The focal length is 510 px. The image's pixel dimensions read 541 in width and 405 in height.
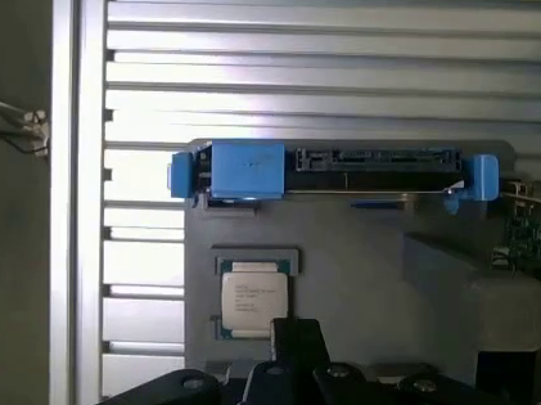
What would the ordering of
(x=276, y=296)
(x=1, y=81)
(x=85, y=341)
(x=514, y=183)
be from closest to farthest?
(x=514, y=183) → (x=276, y=296) → (x=85, y=341) → (x=1, y=81)

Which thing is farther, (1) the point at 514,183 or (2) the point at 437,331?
(2) the point at 437,331

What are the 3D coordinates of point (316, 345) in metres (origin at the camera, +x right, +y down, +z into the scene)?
(0.012, 0.038, 0.136)

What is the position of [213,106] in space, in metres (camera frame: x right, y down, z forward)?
(-0.038, -0.065, 0.337)

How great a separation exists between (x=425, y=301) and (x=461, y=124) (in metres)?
0.120

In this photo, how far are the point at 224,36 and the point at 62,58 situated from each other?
110 mm

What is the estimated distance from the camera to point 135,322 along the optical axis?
0.346 meters

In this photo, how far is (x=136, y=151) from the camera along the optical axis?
338 millimetres

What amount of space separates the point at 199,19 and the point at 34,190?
0.959 metres

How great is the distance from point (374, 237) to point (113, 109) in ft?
0.638

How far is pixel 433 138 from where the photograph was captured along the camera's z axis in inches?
13.39

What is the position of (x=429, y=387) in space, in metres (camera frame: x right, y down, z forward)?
(0.033, 0.039, 0.107)

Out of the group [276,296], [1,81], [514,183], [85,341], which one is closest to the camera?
[514,183]

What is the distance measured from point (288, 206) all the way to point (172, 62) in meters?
0.124

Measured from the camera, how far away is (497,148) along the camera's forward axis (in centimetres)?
33.9

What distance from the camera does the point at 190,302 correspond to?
33.8 cm

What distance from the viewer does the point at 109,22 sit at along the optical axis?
0.334 metres

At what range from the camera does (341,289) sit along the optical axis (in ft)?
1.109

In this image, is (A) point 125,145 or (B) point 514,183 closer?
(B) point 514,183

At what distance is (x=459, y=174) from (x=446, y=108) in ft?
0.556

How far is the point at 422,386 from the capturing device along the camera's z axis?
107 millimetres

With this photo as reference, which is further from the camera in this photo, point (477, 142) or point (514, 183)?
point (477, 142)

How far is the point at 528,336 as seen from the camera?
20.1cm
